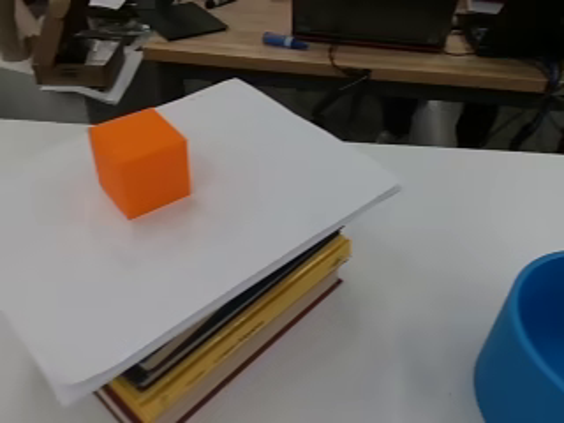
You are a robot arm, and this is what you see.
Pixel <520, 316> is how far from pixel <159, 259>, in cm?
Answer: 34.1
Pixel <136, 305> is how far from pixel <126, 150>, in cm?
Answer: 10.3
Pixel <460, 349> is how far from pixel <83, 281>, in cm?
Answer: 34.8
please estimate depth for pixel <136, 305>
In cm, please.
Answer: 32.0
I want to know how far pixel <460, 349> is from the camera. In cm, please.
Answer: 50.5
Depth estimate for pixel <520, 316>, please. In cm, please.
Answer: 49.8
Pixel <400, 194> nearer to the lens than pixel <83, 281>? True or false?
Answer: False.
